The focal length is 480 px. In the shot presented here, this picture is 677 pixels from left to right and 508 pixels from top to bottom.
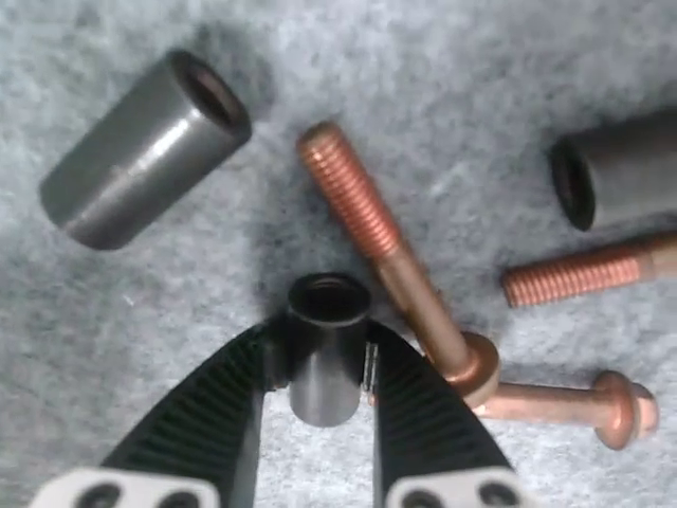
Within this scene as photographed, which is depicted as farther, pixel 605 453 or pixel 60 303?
pixel 605 453

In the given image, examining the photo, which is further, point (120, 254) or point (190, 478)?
point (120, 254)

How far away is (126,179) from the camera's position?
0.253ft

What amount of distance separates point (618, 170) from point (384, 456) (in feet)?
0.208

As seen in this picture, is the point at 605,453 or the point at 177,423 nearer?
the point at 177,423

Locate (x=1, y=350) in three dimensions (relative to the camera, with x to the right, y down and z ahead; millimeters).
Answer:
(-86, 24, 119)

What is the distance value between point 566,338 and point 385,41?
0.087 m

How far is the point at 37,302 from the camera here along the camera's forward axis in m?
0.110

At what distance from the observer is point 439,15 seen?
0.080m

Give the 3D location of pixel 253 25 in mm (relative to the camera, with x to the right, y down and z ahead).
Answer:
(-16, -38, 79)

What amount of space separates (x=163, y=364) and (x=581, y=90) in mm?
113

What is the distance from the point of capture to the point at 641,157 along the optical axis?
0.261 feet

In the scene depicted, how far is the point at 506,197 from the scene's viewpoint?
9.9 cm

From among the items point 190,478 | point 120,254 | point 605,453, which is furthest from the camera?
point 605,453

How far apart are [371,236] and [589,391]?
81 mm

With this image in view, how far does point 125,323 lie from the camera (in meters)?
0.115

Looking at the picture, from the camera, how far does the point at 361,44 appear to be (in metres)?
0.082

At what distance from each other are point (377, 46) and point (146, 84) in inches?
1.49

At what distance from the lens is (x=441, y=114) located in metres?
0.089

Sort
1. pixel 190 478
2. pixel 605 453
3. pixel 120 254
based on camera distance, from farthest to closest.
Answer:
pixel 605 453 > pixel 120 254 > pixel 190 478

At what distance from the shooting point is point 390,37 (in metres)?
0.081

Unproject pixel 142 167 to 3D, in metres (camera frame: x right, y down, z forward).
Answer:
(-0.033, -0.014, 0.076)
